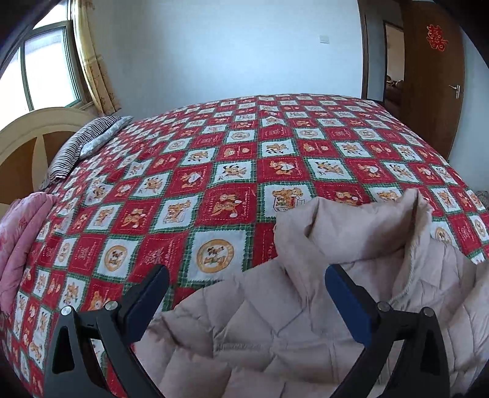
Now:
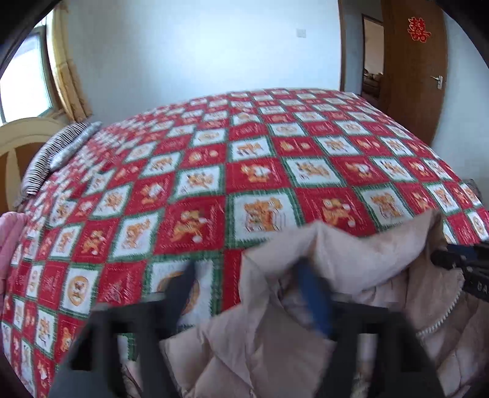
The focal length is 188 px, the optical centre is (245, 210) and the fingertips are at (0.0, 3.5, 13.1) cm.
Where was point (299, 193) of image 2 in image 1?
[317, 186]
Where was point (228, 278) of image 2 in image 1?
[258, 244]
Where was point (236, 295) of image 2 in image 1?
[264, 256]
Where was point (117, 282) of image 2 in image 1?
[158, 248]
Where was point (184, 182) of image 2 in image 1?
[220, 172]
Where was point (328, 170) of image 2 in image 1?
[342, 169]
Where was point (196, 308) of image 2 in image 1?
[230, 266]
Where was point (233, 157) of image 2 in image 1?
[262, 154]
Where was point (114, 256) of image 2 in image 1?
[155, 229]
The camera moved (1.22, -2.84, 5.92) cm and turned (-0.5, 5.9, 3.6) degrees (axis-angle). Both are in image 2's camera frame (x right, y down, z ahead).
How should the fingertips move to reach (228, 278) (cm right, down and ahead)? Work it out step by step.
In image 1: (258, 244)
Lens distortion: too large to triangulate
Estimated depth ~ 18.9 cm
Right of the camera ~ -1.8 cm
Down from the camera ~ 7.2 cm
From the fingertips = (right, down, depth) - fingertips = (-1.8, 7.2, 18.9) - (0.0, 3.5, 13.1) = (-1.8, 3.7, 5.8) cm
If I closed now, would that point be between the fingertips? no
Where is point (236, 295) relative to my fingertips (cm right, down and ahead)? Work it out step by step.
In image 1: (264, 256)
Lens distortion: too large to triangulate
Estimated depth ~ 17.7 cm
Right of the camera ~ -0.9 cm
Down from the camera ~ 8.6 cm
From the fingertips = (right, down, depth) - fingertips = (-0.9, 8.6, 17.7) - (0.0, 3.5, 13.1) = (-0.9, 5.1, 4.6) cm
If I closed now, would that point be between the fingertips? no
